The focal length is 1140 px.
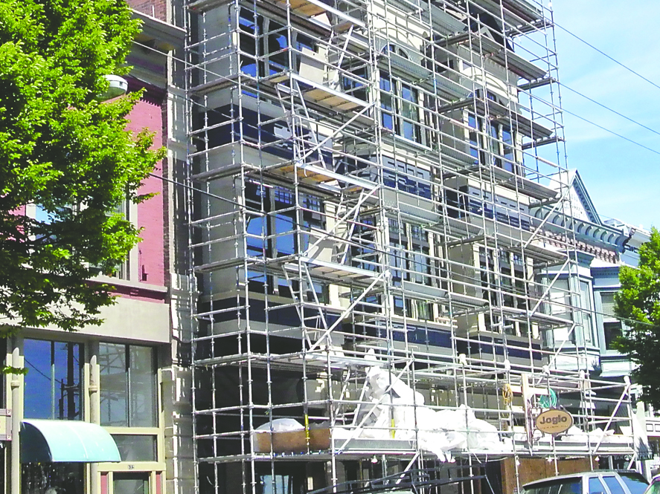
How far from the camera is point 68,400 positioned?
21.6 m

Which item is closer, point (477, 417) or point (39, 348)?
point (39, 348)

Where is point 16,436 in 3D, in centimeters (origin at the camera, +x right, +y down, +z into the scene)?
(-545, 330, 2017)

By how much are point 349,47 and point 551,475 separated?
1312cm

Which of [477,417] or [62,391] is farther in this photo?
[477,417]

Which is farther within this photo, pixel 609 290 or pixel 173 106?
pixel 609 290

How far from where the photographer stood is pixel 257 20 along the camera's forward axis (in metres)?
27.0

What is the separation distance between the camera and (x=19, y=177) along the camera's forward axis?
12.4 metres

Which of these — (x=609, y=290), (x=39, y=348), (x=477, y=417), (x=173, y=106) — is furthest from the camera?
(x=609, y=290)

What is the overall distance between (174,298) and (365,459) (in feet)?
19.8

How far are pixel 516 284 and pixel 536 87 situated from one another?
679 centimetres

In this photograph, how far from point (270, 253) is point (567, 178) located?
47.3 ft

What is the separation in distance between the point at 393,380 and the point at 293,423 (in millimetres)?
3011

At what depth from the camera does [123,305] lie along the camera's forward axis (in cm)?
2265

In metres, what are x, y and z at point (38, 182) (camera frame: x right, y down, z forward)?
(-3.18, -0.71, 12.61)

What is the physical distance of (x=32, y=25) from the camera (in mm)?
13372

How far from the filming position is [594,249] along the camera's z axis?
39498mm

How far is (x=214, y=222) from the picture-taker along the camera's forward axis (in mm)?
24935

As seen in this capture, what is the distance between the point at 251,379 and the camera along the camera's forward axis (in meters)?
22.8

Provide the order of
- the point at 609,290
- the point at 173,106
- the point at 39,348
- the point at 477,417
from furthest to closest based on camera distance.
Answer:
1. the point at 609,290
2. the point at 477,417
3. the point at 173,106
4. the point at 39,348

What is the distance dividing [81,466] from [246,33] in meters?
10.3

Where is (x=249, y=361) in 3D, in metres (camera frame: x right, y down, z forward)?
(-1.57, 2.25, 22.54)

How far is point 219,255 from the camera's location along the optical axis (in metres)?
24.9
